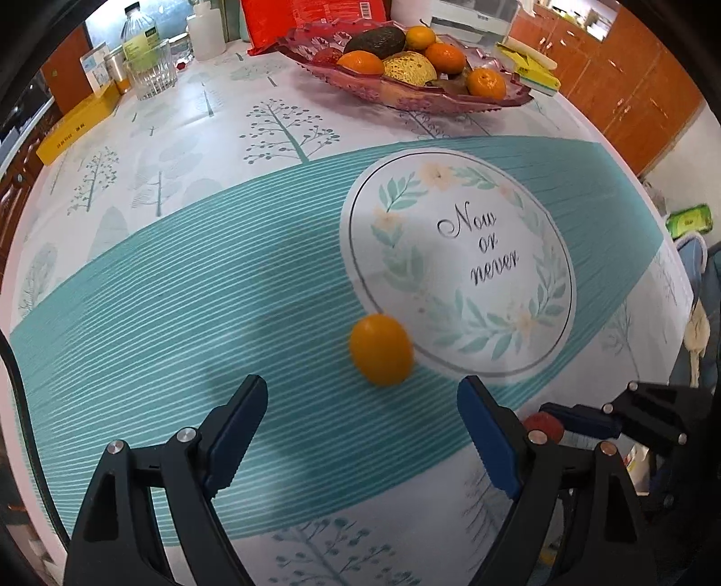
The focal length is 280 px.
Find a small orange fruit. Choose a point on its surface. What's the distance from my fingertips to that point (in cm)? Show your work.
Where the fingertips would meet: pixel (358, 378), depth ≈ 13.1 cm
Small orange fruit: pixel (379, 345), depth ≈ 12.8 cm
Ahead = object depth - fingertip depth = 12.8 - 13.1 = -0.3 cm
Right of the fingertips ≈ 1.0 cm
Down from the fingertips ≈ -1.6 cm
Total distance = √(ahead² + right² + down²) = √((-0.3)² + 1.0² + (-1.6)²) = 1.9 cm
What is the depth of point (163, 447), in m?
0.06
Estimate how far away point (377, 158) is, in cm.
20.6
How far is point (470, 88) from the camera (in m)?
0.19
